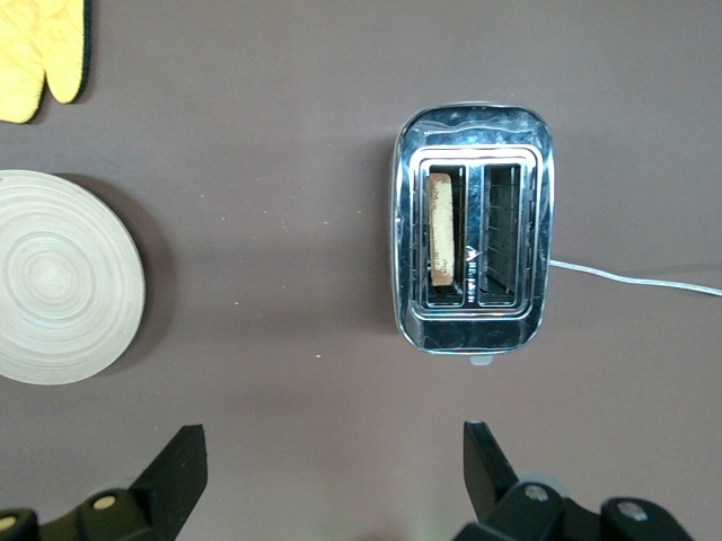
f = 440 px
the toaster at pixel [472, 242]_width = 157 mm
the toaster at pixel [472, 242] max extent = 246 mm
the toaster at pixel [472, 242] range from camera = 426 mm
